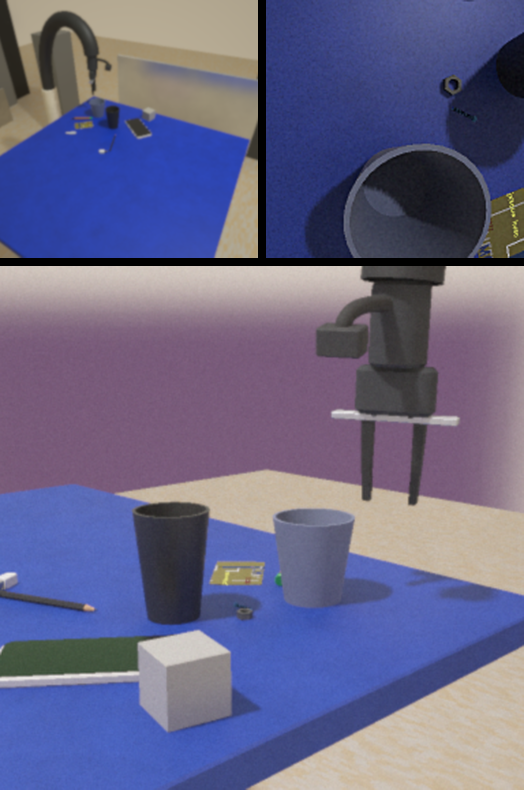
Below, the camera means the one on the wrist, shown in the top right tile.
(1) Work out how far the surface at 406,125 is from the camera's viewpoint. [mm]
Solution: 235 millimetres
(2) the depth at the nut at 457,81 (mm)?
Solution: 234 millimetres
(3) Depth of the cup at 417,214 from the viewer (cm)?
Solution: 22.8 centimetres
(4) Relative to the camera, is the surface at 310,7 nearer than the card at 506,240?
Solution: yep
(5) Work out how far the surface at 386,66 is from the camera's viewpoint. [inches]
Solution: 9.1 inches
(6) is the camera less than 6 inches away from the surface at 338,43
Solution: nope
